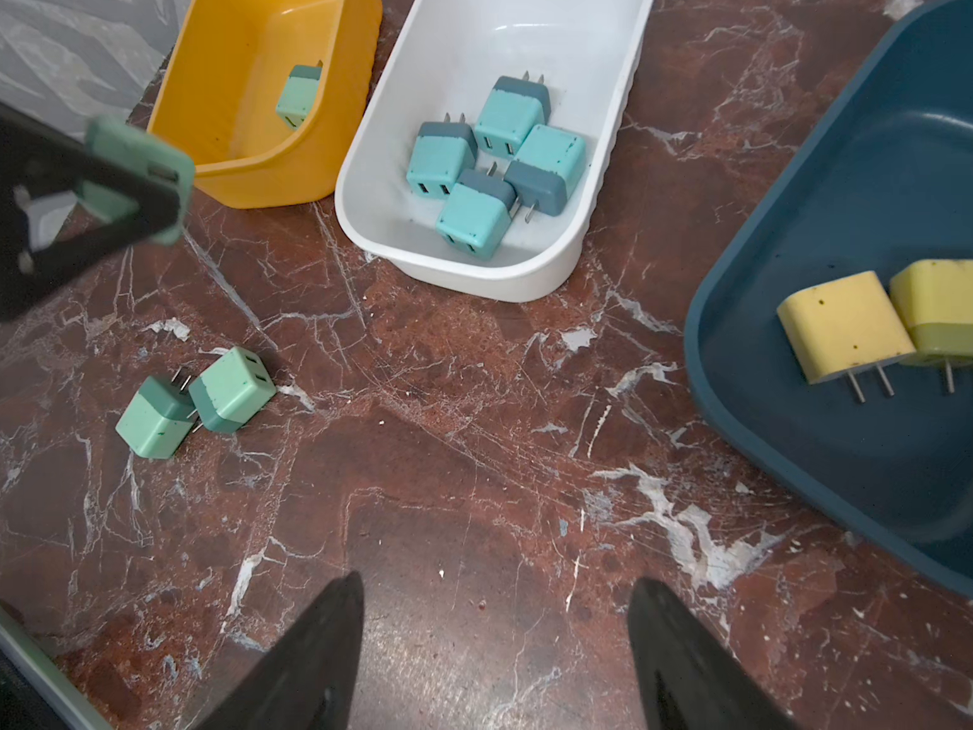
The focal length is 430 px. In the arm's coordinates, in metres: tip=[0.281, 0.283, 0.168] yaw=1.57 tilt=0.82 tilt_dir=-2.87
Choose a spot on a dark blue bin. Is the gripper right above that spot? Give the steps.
Dark blue bin: pixel (746, 433)
Where the gripper would land: (572, 542)
Offset right in the image ≈ 0.080 m
Offset up in the image ≈ 0.046 m
Image right, in the arm's axes = (cos(yaw), sin(yaw)) = (cos(1.57), sin(1.57)) = (0.001, 1.000)
Image up, in the arm's axes = (-sin(yaw), cos(yaw)) = (-1.000, 0.001)
Move = offset right * image right + offset up * image up = 0.080 * (0.001, 1.000) + 0.046 * (-1.000, 0.001) = (-0.046, 0.080) m
Target = tip + move = (0.281, 0.283) + (-0.046, 0.080) = (0.235, 0.363) m
Distance to move = sqrt((-0.046)^2 + 0.080^2) = 0.092 m
Lined up (within 0.02 m)? 0.092 >= 0.02, so no
